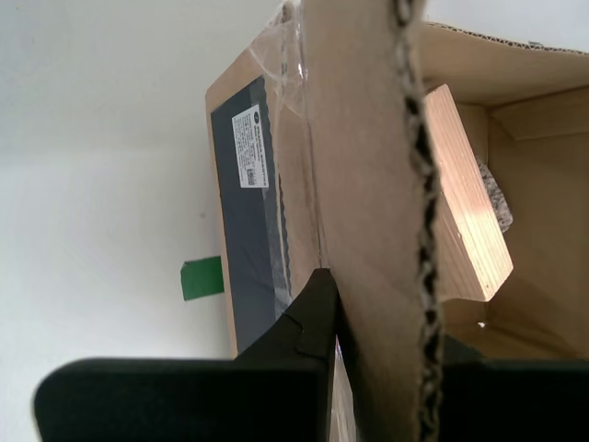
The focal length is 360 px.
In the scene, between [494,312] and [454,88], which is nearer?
[454,88]

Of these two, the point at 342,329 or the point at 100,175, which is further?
the point at 100,175

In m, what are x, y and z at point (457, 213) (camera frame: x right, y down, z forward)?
(0.089, -0.007, 0.205)

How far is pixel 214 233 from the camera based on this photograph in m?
0.211

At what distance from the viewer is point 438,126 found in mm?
199

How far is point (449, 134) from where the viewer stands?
201 mm

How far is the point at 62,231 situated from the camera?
0.577 feet

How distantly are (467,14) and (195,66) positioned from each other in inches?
8.39

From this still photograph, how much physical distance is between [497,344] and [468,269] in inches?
4.54

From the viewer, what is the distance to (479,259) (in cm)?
21.3

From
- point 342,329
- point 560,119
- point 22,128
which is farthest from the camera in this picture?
point 560,119

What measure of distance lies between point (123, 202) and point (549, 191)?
29.0cm

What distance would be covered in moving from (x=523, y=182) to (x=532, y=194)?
12 mm

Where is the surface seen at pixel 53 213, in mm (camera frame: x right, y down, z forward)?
(-121, -6, 173)

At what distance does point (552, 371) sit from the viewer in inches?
1.31

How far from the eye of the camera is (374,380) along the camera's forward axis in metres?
0.069

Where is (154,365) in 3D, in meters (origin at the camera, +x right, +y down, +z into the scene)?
(-0.014, 0.013, 0.034)

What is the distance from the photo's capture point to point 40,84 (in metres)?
0.166

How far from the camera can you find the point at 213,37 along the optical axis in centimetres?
19.9

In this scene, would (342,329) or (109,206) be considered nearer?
(342,329)

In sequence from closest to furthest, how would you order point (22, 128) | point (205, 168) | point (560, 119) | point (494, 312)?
point (22, 128)
point (205, 168)
point (560, 119)
point (494, 312)

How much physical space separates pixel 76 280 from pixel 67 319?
0.020m

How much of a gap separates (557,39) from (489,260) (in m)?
0.251
